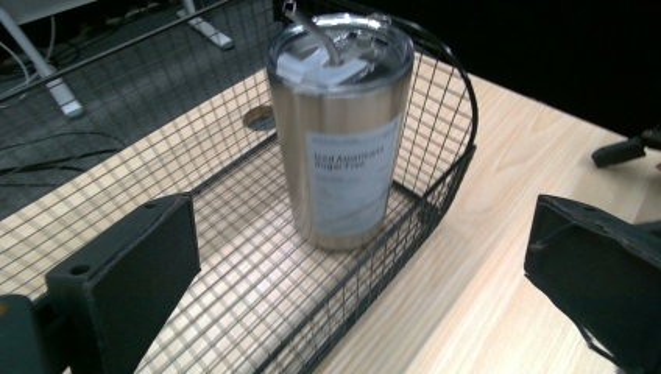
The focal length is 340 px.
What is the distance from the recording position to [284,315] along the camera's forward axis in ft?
0.890

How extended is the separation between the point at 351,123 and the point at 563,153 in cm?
32.1

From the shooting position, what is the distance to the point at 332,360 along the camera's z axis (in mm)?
253

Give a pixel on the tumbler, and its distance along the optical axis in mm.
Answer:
(340,128), 188 mm

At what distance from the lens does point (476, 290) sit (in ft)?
0.934

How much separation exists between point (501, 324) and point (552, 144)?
23.8cm

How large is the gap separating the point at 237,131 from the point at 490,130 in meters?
0.307

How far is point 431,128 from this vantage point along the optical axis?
0.410 m

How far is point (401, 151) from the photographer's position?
0.385 m

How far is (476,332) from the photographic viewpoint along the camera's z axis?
10.37 inches

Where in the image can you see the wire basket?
(448, 173)

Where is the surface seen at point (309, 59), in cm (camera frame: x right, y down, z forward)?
(-1.2, -7.1, 18.8)

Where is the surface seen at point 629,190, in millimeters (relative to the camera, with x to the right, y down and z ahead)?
(311, 4, 349)

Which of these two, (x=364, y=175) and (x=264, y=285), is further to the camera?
(x=264, y=285)

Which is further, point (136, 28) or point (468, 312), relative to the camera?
point (136, 28)

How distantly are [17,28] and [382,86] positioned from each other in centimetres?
184.0

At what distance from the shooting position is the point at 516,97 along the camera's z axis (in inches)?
17.61

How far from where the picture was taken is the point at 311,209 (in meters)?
0.257

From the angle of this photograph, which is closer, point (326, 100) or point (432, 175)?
point (326, 100)
